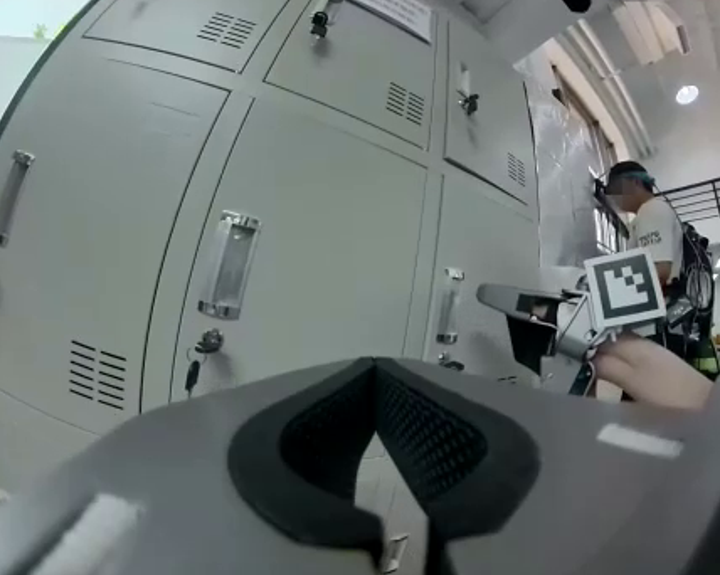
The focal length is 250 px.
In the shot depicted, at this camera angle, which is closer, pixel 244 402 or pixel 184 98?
pixel 244 402

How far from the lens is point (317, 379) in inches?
3.88

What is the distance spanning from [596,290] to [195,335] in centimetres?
38.8

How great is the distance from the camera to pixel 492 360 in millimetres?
409

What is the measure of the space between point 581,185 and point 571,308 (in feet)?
2.622

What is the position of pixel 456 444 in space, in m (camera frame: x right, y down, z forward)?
(0.028, 0.048, 0.070)

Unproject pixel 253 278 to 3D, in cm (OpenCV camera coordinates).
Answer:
(-11.3, -0.7, 26.2)

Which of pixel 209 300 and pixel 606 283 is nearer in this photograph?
pixel 606 283

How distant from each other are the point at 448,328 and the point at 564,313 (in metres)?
0.177

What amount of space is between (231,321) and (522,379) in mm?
514

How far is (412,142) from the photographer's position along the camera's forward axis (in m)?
0.337

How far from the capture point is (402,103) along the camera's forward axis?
0.329 meters

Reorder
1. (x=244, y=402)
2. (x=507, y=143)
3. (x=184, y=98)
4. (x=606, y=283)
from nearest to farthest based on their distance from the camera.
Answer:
1. (x=244, y=402)
2. (x=606, y=283)
3. (x=184, y=98)
4. (x=507, y=143)

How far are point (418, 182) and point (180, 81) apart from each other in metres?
0.345

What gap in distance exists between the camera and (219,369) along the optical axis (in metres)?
0.251

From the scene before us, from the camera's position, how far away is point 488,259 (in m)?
0.402

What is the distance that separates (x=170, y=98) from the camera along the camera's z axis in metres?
0.208

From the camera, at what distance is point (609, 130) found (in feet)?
10.579

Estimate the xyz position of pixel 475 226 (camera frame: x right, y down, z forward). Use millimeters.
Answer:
(192, -99, 389)

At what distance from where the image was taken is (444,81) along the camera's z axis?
36.7 centimetres

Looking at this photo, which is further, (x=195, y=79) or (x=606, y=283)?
(x=195, y=79)

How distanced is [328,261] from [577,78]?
5.444 m

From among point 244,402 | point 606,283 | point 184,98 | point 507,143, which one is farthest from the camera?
point 507,143
